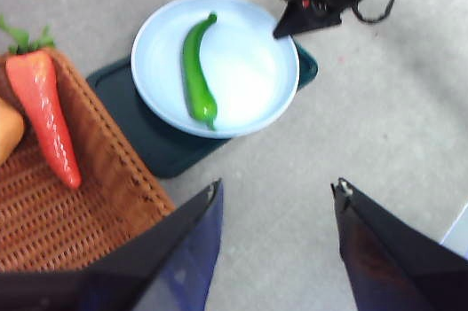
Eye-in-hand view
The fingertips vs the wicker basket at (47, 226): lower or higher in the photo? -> Higher.
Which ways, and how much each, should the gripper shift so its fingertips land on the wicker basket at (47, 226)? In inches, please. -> 8.5 inches to the left; 6.4 inches down; 7.9 inches forward.
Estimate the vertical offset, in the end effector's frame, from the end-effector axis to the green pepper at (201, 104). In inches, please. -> 3.3 inches down.
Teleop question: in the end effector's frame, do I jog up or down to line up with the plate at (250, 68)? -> Down.
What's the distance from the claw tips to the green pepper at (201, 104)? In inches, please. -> 13.6 inches.
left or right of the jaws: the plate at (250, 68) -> Left.
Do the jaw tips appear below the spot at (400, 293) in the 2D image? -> No.
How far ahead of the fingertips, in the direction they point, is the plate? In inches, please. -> 16.1 inches.
